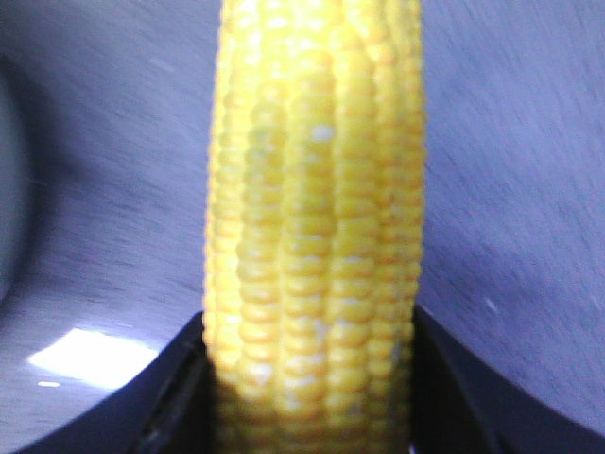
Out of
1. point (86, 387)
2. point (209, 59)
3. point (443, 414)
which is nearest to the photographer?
point (443, 414)

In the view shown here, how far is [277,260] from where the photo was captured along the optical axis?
0.079 m

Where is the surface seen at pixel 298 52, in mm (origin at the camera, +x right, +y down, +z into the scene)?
(0, -28, 81)

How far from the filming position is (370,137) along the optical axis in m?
0.080

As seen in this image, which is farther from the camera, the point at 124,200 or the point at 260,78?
the point at 124,200

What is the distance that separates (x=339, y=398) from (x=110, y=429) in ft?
0.117

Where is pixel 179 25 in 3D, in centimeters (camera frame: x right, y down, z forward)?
(-7.7, -12.2, 30.0)

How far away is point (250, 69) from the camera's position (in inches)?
3.28

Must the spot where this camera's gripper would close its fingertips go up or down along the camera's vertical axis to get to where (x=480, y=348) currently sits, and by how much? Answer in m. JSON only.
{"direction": "down", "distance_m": 0.047}

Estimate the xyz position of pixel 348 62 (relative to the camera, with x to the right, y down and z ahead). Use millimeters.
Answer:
(8, -26, 80)

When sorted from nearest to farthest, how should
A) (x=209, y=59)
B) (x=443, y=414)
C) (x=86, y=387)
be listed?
(x=443, y=414)
(x=86, y=387)
(x=209, y=59)

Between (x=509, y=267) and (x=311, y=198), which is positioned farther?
(x=509, y=267)

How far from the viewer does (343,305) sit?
7.9 centimetres

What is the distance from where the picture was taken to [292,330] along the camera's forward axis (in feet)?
0.255

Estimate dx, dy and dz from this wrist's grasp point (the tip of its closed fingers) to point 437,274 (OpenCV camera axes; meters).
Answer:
(0.081, 0.004, 0.167)

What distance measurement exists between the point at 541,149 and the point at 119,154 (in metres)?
0.264

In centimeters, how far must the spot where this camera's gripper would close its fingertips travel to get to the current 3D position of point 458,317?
18.9

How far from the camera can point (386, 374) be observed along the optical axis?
0.084 m

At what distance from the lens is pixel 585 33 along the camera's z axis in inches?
12.22

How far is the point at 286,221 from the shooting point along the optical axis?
0.258 ft

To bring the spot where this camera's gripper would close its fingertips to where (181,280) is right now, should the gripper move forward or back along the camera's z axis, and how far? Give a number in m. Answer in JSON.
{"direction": "forward", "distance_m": 0.161}

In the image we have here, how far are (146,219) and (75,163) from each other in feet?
0.183

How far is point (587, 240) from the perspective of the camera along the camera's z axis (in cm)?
29.0

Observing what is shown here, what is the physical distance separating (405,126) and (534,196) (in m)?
0.245

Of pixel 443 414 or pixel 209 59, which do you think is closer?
pixel 443 414

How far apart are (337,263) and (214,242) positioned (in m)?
0.025

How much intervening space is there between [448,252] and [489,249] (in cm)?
2.5
